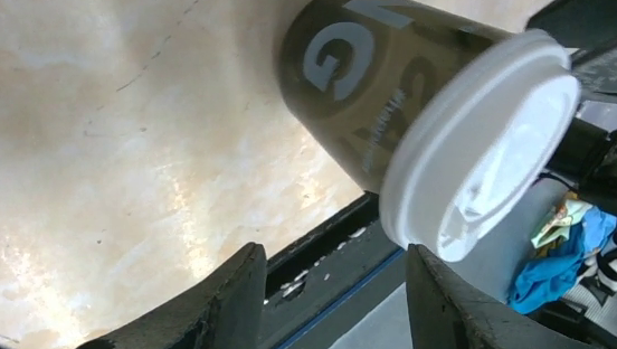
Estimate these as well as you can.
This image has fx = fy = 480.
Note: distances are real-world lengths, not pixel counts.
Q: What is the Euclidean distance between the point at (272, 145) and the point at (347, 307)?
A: Approximately 0.200 m.
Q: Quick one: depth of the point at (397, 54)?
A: About 0.163 m.
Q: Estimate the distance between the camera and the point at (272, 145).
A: It's about 0.243 m away.
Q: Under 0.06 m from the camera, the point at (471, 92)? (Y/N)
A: N
